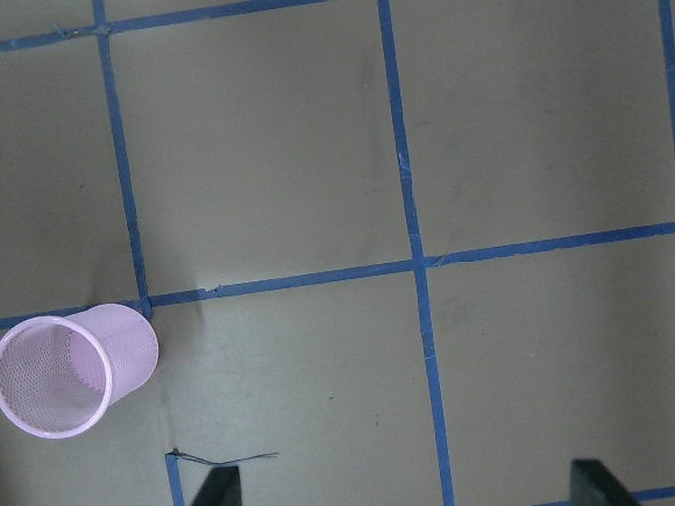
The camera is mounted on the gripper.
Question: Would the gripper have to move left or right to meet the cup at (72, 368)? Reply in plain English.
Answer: It's left for the cup at (72, 368).

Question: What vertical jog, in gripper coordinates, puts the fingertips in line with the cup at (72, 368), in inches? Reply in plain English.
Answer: Move 1.8 in down.

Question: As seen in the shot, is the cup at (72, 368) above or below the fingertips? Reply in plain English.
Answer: The cup at (72, 368) appears above the fingertips in the shot.

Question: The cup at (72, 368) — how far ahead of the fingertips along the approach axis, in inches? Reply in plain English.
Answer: About 11.3 in.

